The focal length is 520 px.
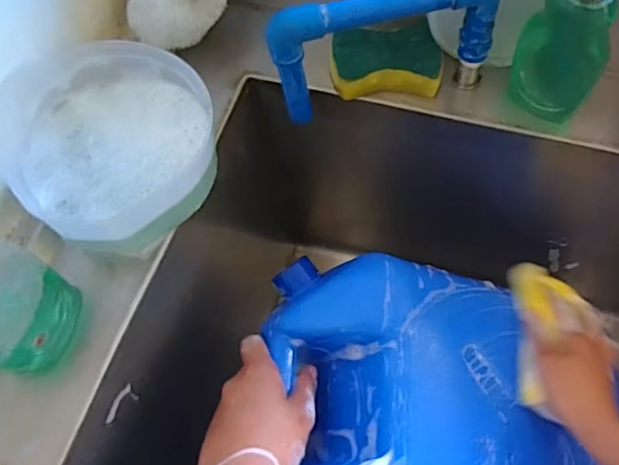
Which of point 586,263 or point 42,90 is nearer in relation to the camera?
point 42,90

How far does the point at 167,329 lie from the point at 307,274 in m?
0.125

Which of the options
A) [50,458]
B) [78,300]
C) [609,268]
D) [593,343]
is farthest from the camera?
[609,268]

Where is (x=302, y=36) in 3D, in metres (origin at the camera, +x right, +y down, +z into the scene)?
(-0.003, -0.140, 0.368)

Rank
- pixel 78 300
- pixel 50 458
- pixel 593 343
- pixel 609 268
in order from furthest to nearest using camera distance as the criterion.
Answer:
pixel 609 268 → pixel 593 343 → pixel 78 300 → pixel 50 458

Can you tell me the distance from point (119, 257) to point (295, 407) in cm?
17.8

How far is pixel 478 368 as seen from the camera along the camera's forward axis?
45.3 centimetres

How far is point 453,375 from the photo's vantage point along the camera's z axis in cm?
43.6

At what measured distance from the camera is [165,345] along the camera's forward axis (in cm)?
48.2

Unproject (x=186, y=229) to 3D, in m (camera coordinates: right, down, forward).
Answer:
(-0.098, -0.005, 0.461)

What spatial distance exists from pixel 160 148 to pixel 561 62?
0.325 m

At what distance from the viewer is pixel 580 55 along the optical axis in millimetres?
366

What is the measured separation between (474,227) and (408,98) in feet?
1.726

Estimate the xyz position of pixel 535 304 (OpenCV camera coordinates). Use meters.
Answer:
(0.224, 0.071, 0.490)

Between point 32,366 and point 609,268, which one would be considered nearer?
point 32,366

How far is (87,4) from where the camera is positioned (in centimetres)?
46.6

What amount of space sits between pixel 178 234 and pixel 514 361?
31.9 centimetres

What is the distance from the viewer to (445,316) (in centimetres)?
45.5

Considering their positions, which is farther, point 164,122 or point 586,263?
point 586,263

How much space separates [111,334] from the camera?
410 millimetres

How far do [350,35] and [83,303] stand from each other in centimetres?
31.1

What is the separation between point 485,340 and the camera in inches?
18.39

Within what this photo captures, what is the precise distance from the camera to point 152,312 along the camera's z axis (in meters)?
0.439
